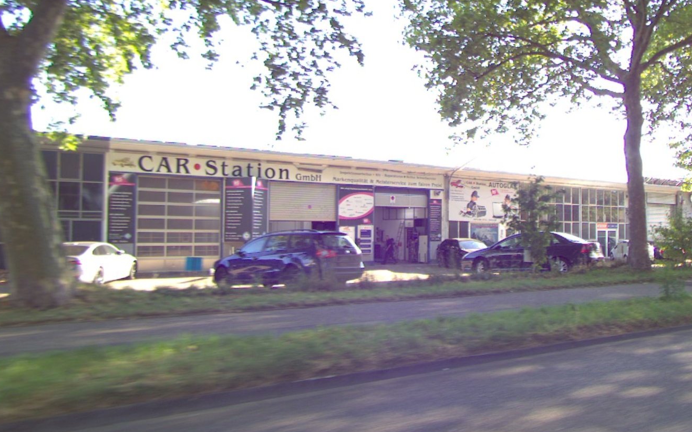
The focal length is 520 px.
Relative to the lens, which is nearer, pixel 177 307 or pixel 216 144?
pixel 177 307

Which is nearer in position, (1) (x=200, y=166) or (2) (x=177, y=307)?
(2) (x=177, y=307)

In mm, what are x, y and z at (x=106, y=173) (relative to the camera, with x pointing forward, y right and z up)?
(22050, -9665, 1668)

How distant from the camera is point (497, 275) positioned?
42.2ft

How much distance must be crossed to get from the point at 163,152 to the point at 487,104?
540 inches

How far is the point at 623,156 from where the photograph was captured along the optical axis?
14435 millimetres

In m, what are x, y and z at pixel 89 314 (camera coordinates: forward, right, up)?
(7.91, -3.70, -1.37)

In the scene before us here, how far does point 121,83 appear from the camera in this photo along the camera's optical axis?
603 inches

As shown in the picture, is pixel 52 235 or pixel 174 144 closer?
pixel 52 235

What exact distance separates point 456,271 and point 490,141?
343 inches

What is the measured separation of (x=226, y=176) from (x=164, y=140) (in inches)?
118

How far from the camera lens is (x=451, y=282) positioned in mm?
11283

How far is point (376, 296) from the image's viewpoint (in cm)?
959

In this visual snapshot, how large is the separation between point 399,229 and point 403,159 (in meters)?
7.05

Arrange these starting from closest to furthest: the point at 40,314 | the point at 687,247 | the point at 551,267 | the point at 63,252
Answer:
the point at 40,314, the point at 63,252, the point at 551,267, the point at 687,247

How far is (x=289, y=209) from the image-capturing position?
2559cm

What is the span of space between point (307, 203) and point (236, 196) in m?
3.70

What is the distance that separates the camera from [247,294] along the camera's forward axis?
33.2 feet

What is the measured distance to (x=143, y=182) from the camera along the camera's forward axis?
74.9 ft

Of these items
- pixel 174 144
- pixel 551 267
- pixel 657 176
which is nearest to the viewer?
pixel 551 267

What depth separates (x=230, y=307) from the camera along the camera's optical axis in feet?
27.8

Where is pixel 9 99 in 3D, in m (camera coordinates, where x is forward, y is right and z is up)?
(8.02, -4.88, 1.64)

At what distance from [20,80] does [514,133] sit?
54.6ft
